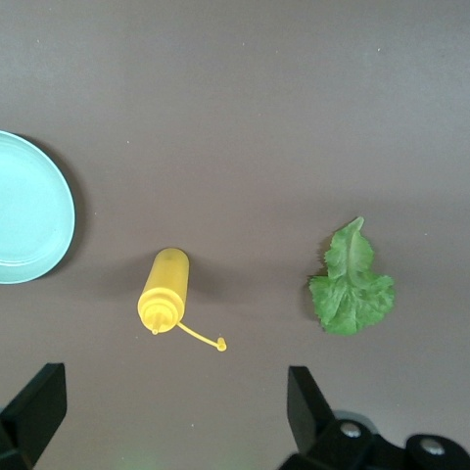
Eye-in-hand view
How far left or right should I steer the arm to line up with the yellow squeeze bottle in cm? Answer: 3.0 cm to the left
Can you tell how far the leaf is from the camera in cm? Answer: approximately 52.5 cm
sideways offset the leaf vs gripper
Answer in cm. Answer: 22.1 cm to the right
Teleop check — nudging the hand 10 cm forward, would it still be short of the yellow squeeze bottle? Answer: yes
